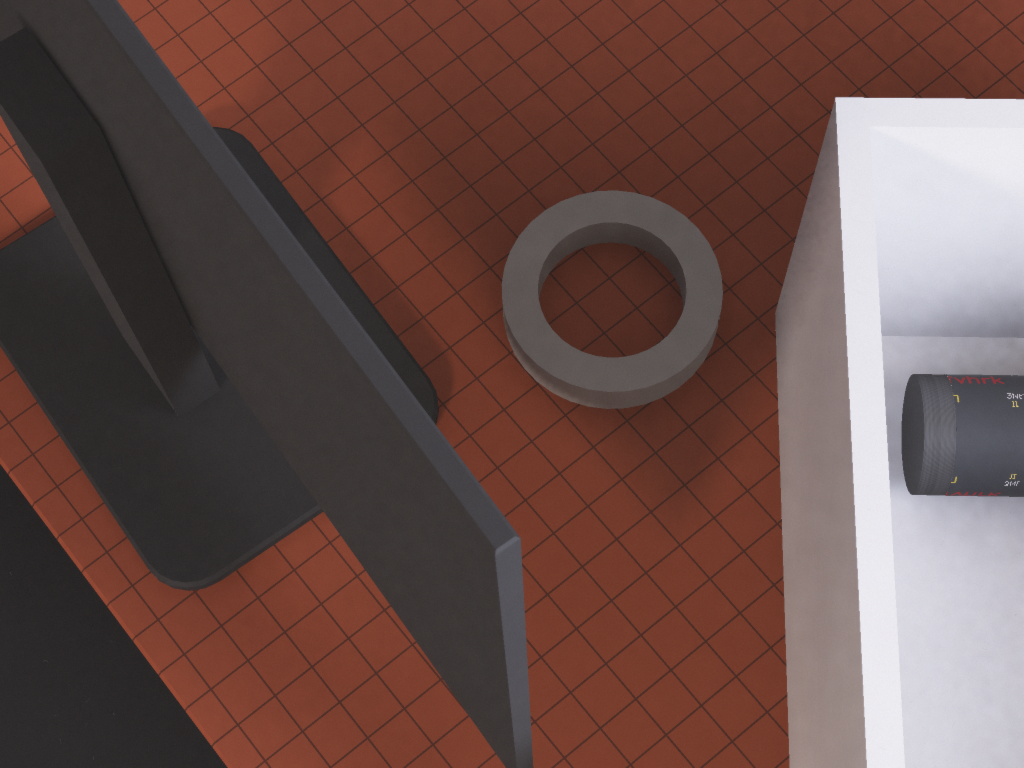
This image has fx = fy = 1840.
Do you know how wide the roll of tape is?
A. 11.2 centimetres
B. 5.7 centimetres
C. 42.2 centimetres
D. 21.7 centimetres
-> A
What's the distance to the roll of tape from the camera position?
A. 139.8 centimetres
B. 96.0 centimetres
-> B
